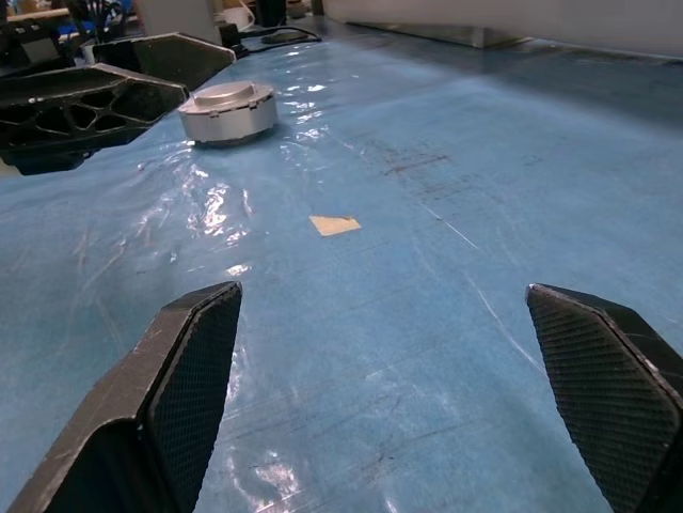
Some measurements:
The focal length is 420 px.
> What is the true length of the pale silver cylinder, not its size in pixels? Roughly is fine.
Approximately 8 cm.
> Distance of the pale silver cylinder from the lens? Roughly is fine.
Approximately 36 cm.
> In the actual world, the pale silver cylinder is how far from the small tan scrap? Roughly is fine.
Approximately 18 cm.
